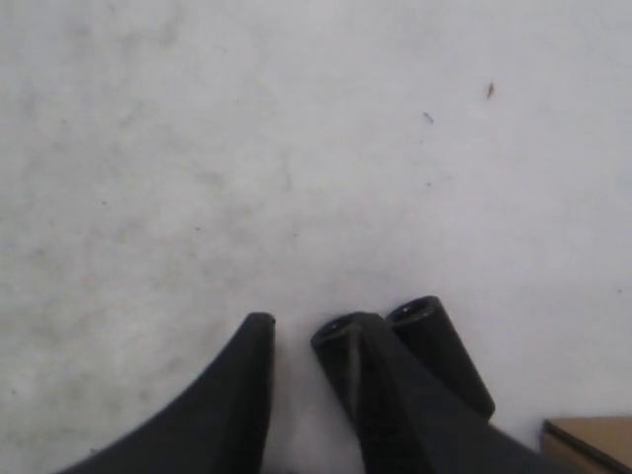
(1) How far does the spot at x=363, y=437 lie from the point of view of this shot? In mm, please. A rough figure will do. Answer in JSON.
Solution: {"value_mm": 106}
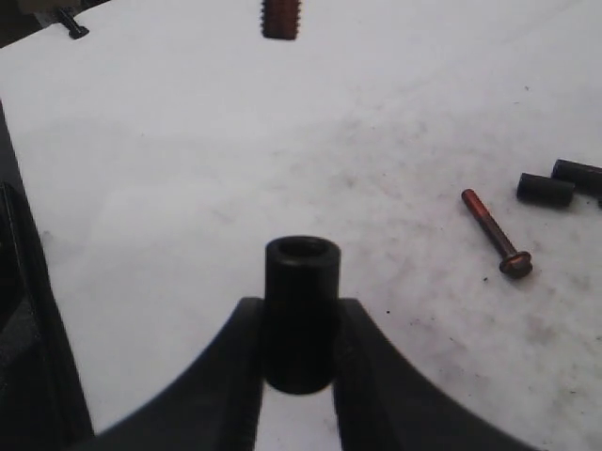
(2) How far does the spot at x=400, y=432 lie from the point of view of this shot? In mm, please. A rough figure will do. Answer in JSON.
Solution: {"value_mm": 64}
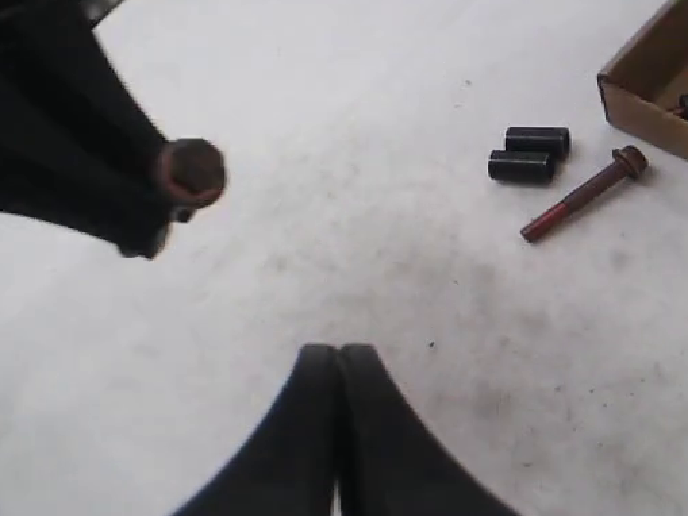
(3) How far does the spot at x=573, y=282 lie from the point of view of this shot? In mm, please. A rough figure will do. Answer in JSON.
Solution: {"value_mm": 340}
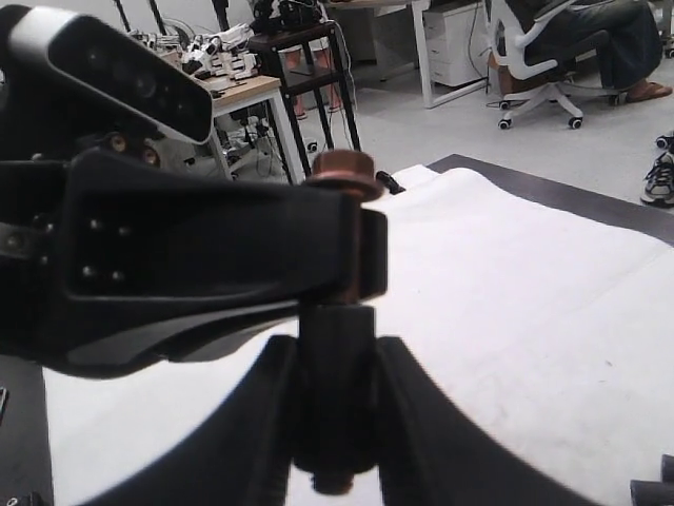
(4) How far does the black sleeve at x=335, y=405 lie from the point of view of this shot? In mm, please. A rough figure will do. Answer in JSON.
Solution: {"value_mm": 104}
